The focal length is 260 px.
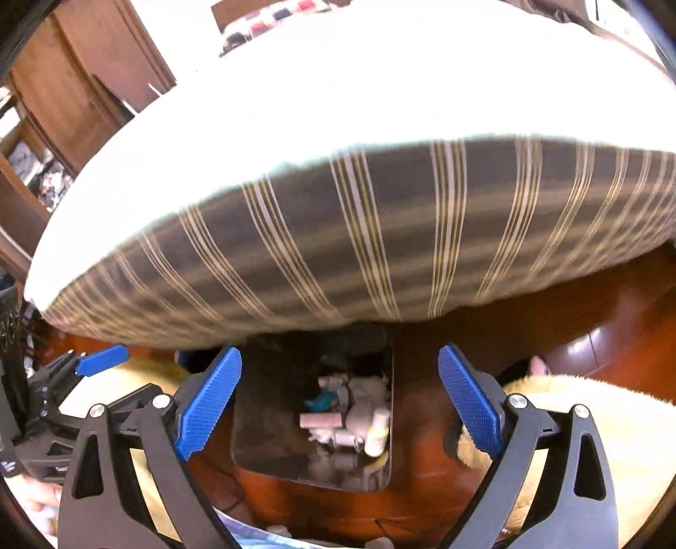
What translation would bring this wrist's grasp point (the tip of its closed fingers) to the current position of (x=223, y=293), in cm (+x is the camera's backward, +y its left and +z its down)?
(-1.9, 7.0, -2.7)

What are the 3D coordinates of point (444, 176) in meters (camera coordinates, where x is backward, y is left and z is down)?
(-0.090, -0.042, -0.040)

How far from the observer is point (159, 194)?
0.104m

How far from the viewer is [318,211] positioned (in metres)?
0.105

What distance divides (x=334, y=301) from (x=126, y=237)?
0.446 ft

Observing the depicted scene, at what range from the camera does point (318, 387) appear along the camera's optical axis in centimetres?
42.4

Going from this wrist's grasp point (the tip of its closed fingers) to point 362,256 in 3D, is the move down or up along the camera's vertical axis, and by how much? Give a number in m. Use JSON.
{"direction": "up", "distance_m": 0.047}

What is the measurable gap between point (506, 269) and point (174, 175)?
19.3cm

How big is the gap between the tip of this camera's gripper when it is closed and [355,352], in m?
0.314

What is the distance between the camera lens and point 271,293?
149 mm

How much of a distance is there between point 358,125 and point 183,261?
11.2cm

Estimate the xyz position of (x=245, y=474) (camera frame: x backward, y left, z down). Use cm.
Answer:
(-41.0, 19.4, 41.3)

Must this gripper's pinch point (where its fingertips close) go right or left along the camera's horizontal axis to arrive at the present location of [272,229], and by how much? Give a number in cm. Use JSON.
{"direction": "left", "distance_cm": 3.0}

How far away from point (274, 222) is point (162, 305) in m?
0.127

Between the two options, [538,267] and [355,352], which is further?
[355,352]

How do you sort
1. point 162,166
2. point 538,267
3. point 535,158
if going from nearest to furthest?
point 535,158 < point 162,166 < point 538,267

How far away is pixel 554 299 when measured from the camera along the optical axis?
1.223 feet

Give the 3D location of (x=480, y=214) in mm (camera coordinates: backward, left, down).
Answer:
(-103, -65, -29)

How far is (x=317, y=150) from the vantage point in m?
0.087

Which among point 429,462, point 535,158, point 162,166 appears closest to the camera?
point 535,158

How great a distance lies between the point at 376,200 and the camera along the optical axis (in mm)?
100

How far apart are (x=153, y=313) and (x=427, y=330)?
0.390 metres

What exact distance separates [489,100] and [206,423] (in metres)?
0.159

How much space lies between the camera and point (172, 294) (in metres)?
0.152

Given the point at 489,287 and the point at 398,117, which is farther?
the point at 489,287

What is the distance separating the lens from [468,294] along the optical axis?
17.3 centimetres

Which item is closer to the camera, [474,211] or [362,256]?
[474,211]
